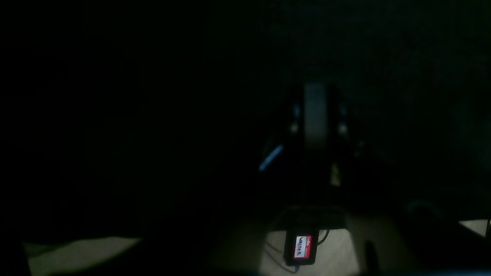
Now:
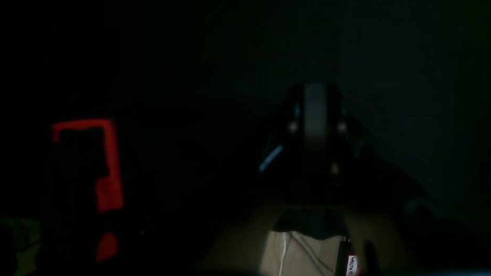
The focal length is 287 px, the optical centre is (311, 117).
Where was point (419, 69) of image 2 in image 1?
[331, 11]
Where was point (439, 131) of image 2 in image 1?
[359, 95]
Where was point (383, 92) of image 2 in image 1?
[282, 42]
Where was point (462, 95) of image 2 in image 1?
[387, 47]
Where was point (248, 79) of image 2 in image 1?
[66, 17]
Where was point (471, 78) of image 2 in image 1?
[398, 26]
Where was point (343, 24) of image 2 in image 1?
out of view
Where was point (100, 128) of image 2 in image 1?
out of view
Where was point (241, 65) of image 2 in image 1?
out of view
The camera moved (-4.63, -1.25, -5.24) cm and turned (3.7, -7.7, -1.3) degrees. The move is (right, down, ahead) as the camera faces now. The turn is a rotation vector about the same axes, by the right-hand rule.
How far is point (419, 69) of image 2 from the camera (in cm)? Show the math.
Same point in image 1: (331, 11)
Lens distortion: small
Corrected for the turn = (331, 11) rotated by (-3.7, 7.7, 1.3) degrees = (372, 31)
Parallax in x = 372 - 419 = -47 px
Pixels from centre = 372 - 311 = 61 px
Depth = (focal length * move right - pixels from centre * move ahead) / parallax = (287 * (-4.63) - 61 * (-5.24)) / (-47) = (-1328.81 - (-319.64)) / (-47) = -1009.17 / (-47) = 21.5 cm
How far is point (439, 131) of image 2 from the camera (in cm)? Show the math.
Same point in image 1: (359, 95)
Lens distortion: small
Corrected for the turn = (359, 95) rotated by (-3.7, 7.7, 1.3) degrees = (400, 115)
Parallax in x = 400 - 439 = -39 px
Pixels from centre = 400 - 311 = 89 px
Depth = (focal length * move right - pixels from centre * move ahead) / parallax = (287 * (-4.63) - 89 * (-5.24)) / (-39) = (-1328.81 - (-466.36)) / (-39) = -862.45 / (-39) = 22.1 cm
